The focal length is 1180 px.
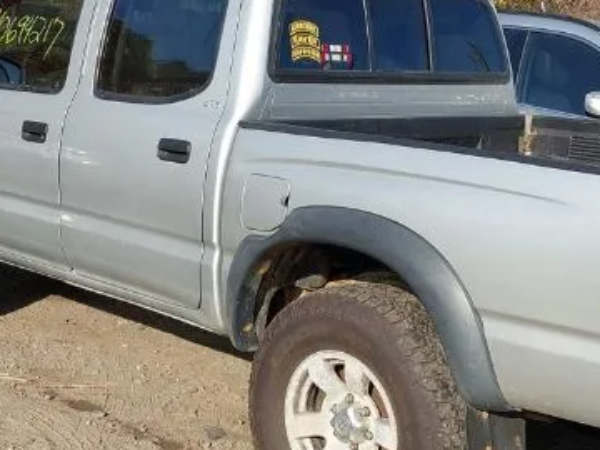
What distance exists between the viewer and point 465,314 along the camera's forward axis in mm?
3470

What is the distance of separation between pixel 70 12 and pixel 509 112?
202cm

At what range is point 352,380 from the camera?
3869 mm

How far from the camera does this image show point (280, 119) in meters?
4.41

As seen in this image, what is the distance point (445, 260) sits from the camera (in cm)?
353

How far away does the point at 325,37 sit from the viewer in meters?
4.65

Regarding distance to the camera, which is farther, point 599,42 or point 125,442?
point 599,42

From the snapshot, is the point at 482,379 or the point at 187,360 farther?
the point at 187,360

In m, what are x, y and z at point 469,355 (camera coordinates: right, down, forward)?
(0.50, 0.39, 3.46)

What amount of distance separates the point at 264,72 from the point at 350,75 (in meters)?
0.49

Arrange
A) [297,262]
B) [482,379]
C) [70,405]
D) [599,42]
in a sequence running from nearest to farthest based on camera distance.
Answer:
1. [482,379]
2. [297,262]
3. [70,405]
4. [599,42]

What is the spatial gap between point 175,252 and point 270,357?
2.16 feet

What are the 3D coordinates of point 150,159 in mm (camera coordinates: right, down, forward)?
(-568, -249, 4538)

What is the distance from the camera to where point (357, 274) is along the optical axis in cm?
426

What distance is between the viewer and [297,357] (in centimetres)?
398

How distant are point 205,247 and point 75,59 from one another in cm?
119

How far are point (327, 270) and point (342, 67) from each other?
89 cm

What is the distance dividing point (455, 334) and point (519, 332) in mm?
204

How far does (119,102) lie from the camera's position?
4.76 meters

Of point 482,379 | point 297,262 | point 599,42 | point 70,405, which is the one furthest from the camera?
point 599,42

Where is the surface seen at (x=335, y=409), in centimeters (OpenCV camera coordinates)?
(12, 62, 394)

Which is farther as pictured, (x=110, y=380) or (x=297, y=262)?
(x=110, y=380)

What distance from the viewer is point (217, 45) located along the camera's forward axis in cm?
447
